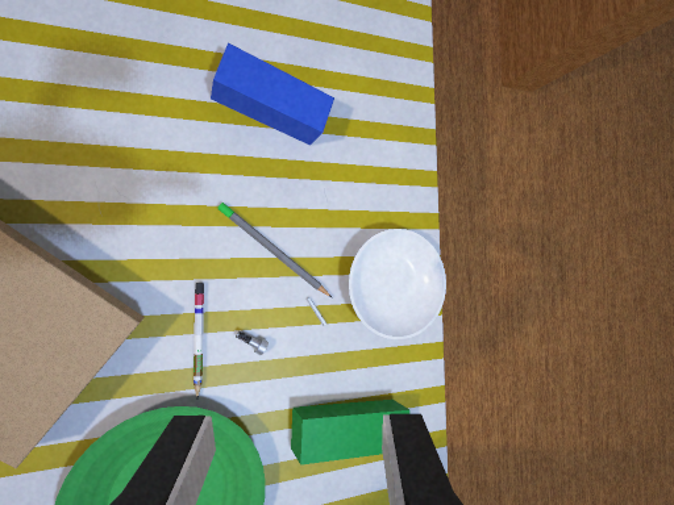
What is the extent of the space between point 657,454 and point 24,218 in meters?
2.705

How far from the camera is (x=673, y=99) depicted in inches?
85.72

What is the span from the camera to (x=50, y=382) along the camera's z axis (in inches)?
11.81

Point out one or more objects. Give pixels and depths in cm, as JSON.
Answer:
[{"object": "pencil", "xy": [198, 337], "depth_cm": 37.3}, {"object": "bowl", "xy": [396, 284], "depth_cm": 45.4}, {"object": "plate", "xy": [134, 441], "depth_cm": 34.7}, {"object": "block", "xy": [340, 430], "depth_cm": 38.7}, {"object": "bolt", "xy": [253, 342], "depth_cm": 38.7}]

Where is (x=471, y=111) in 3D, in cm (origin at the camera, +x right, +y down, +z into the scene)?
(56.9, -59.7, 168.1)

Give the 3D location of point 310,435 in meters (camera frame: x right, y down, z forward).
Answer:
(-0.025, 0.173, 0.376)

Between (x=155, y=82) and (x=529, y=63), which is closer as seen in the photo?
(x=155, y=82)

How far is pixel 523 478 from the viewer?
168.5cm

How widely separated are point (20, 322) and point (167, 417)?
138 millimetres

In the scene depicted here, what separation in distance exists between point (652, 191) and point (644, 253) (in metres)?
0.335

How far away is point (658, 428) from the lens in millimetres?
2006

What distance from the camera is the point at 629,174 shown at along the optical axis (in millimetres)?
2020

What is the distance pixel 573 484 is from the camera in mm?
1784

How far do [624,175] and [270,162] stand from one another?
2.219 meters

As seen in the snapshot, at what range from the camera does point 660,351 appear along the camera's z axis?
2.038 m

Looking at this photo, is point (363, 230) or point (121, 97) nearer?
point (121, 97)

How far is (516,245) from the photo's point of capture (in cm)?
173.3

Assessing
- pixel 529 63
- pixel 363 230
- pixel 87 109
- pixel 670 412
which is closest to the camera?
pixel 87 109
